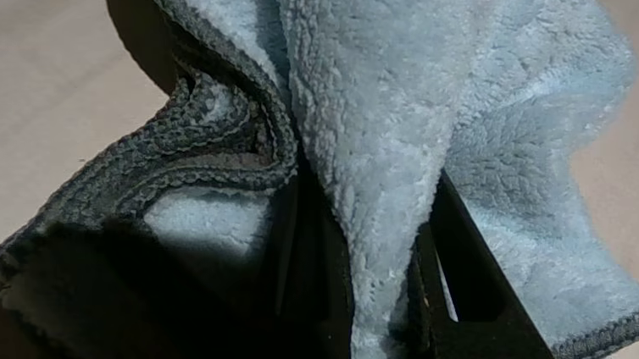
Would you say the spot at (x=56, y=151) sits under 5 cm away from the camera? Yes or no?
No
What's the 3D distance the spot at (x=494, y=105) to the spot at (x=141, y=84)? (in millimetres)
roughly 94 mm
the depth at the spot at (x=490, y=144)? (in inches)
Roughly 5.3 in from the viewpoint.
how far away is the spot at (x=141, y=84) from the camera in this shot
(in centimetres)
Maybe 14.8 cm.
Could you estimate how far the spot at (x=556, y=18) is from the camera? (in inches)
It's about 5.4 in away.
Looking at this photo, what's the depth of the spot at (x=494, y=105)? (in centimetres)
It's roughly 13.7 cm from the lens.
